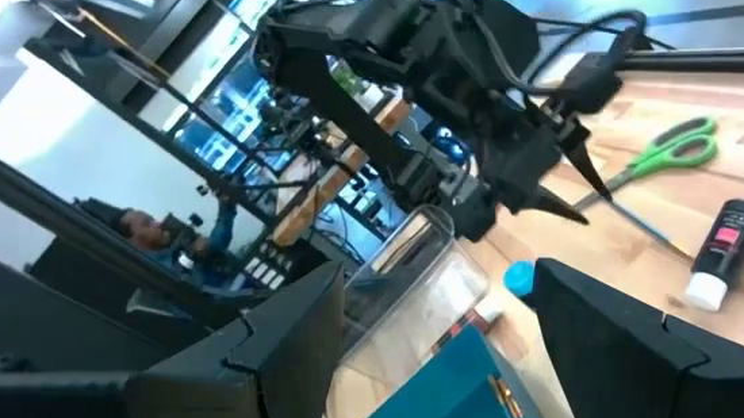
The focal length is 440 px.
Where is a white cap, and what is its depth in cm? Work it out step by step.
Pixel: (708, 287)
Opposite edges: (698, 308), (711, 276)
Size in pixels = √((711 - 698)² + (308 - 276)²) = 35 px
Physical size ≈ 2.8 cm
Distance = focal length · physical size / size in pixels = 440 · 2.8 / 35 = 35.2 cm
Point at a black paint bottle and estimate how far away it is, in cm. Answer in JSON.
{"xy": [728, 245], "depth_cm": 36.7}
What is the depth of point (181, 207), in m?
4.42
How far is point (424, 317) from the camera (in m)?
0.67
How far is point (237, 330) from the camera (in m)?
0.07
